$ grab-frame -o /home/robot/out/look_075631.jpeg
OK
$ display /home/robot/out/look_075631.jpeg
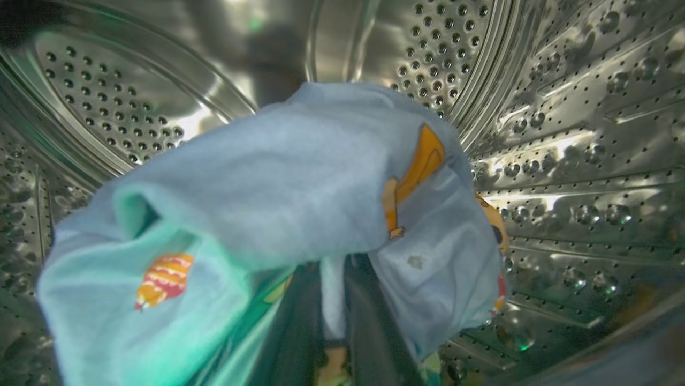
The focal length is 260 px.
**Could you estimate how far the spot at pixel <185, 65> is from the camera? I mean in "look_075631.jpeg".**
The camera sees the spot at pixel <185, 65> at a depth of 20.6 centimeters.

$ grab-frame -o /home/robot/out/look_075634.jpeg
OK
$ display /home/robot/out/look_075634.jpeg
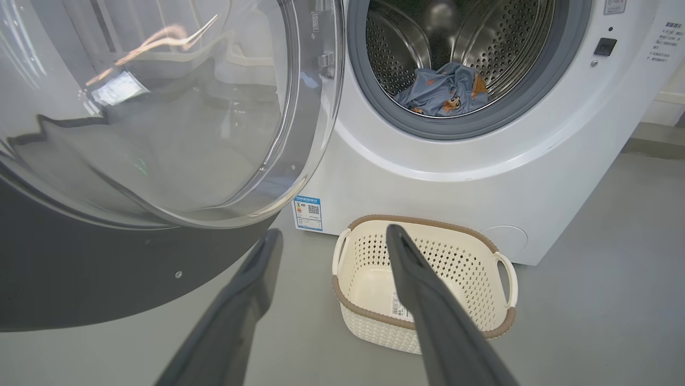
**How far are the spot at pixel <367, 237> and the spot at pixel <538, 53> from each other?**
A straight line from the spot at pixel <367, 237> to the spot at pixel <538, 53> would be 42.8 centimeters long.

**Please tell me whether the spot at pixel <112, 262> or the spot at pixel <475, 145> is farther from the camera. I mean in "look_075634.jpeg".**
For the spot at pixel <112, 262> versus the spot at pixel <475, 145>, the deeper object is the spot at pixel <475, 145>.

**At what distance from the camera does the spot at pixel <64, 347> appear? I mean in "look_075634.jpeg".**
The camera depth at the spot at pixel <64, 347> is 45.8 centimeters.

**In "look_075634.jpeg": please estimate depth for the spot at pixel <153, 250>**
In camera coordinates, the spot at pixel <153, 250> has a depth of 22.3 centimeters.

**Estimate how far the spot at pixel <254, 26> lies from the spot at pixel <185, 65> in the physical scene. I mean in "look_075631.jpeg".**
Between the spot at pixel <185, 65> and the spot at pixel <254, 26>, the distance is 6.3 centimeters.

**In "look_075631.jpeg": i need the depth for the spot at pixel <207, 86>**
The spot at pixel <207, 86> is at a depth of 21.8 centimeters.

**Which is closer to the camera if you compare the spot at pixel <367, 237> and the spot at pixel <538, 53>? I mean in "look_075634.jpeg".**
Of the two, the spot at pixel <367, 237> and the spot at pixel <538, 53>, the one nearest the camera is the spot at pixel <538, 53>.

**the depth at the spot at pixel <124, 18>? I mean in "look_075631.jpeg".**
In camera coordinates, the spot at pixel <124, 18> has a depth of 18.1 centimeters.

